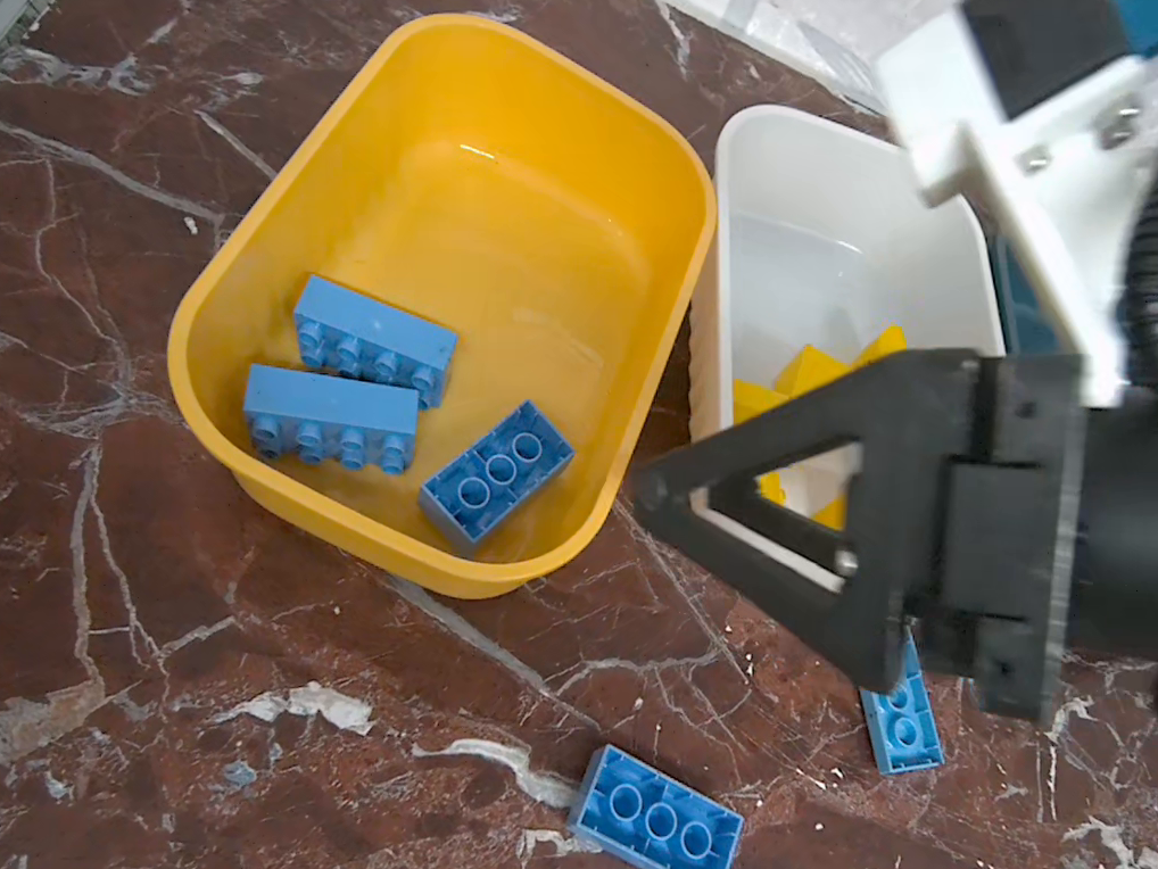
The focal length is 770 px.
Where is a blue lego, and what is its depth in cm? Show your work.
Location: (364, 339)
Edge pixels: (295, 316), (446, 373)
Size in the image = sqrt((446 - 295)^2 + (373 - 316)^2) = 161 px
Real size ≈ 6.4 cm
Depth = focal length * real size / size in the image = 770 * 6.4 / 161 = 30.6 cm
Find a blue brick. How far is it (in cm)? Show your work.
Location: (652, 822)
Edge pixels: (583, 785), (732, 861)
Size in the image = sqrt((732 - 583)^2 + (861 - 785)^2) = 167 px
Real size ≈ 6.6 cm
Depth = focal length * real size / size in the image = 770 * 6.6 / 167 = 30.4 cm
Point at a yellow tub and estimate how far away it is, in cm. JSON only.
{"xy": [486, 191], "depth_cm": 40.2}
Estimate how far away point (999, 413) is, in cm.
14.5
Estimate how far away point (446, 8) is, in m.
0.444
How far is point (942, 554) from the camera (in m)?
0.155
